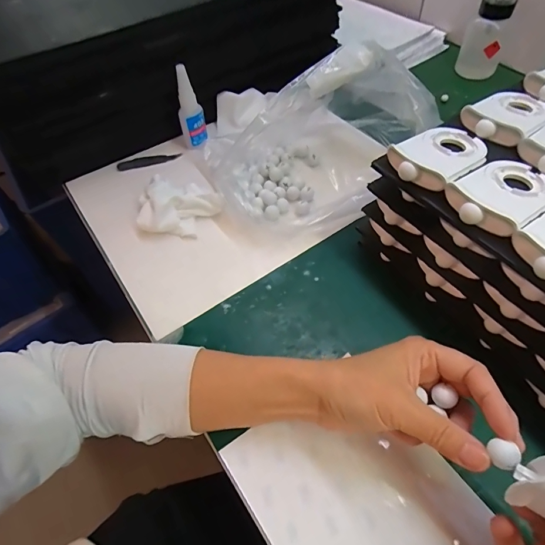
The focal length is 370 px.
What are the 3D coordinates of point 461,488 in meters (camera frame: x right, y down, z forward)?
(0.139, 0.159, 0.275)

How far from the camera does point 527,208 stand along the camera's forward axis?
270 mm

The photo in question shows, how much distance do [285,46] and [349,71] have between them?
0.596 feet

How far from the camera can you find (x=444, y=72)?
631 mm

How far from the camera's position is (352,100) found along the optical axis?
52.0 centimetres

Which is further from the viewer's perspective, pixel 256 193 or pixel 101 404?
pixel 256 193

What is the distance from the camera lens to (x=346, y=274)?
1.297ft

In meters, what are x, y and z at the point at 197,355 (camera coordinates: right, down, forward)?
(-0.058, 0.064, 0.290)

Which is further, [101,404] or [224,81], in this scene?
[224,81]

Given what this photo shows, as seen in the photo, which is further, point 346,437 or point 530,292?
point 346,437

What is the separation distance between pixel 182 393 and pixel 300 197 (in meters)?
0.27

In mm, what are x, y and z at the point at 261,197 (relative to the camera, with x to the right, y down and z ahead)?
(-13, -89, 444)

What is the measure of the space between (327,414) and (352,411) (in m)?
0.02

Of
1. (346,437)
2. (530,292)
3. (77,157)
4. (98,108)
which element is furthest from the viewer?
(77,157)

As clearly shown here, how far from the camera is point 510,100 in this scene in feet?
1.17

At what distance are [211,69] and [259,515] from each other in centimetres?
49.6

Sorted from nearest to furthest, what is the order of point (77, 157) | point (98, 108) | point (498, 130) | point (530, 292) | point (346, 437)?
point (530, 292)
point (346, 437)
point (498, 130)
point (98, 108)
point (77, 157)

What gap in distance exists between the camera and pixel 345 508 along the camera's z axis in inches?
10.37

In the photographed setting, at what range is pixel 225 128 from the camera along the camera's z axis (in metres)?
0.55

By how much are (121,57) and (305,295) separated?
34.5cm

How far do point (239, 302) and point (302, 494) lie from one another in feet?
0.57

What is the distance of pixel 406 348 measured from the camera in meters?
0.26

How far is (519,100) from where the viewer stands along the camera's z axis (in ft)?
1.18
